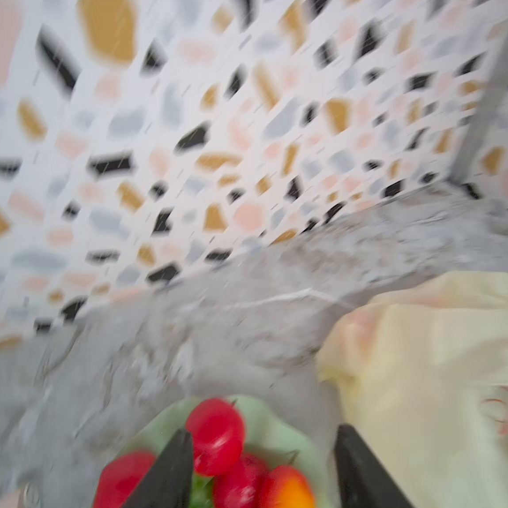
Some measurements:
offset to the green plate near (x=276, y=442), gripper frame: 1.2 cm right / 18.8 cm down / 13.2 cm forward
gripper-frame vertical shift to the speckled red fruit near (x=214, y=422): 14.5 cm down
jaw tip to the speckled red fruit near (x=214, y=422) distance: 19.4 cm
